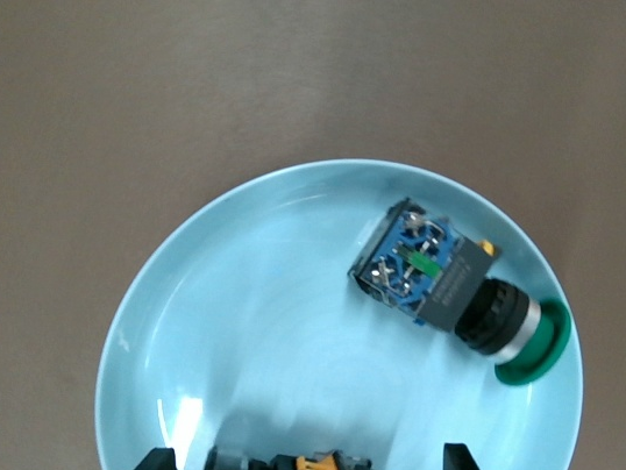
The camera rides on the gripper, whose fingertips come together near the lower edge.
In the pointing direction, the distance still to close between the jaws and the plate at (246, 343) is 0.6 inches.
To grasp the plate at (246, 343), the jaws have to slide left.
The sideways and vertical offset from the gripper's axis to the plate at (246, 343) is 1.1 inches to the left and 1.5 inches up.
